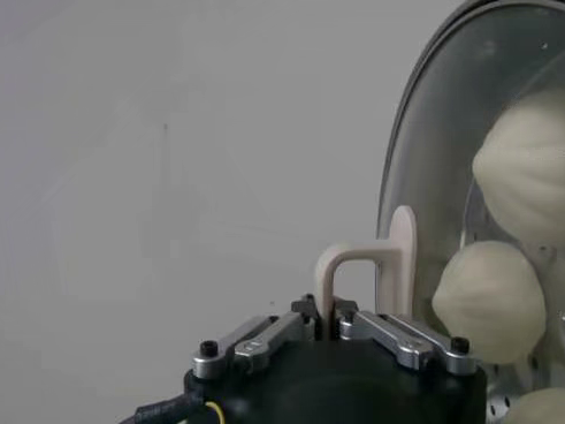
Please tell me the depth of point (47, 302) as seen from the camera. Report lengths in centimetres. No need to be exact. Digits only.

53

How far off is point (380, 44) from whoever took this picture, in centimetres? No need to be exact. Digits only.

48

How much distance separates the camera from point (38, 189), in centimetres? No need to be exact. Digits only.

51

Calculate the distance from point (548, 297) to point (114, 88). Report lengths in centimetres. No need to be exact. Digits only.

52

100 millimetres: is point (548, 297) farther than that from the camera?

yes

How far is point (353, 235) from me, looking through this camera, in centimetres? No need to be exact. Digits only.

50

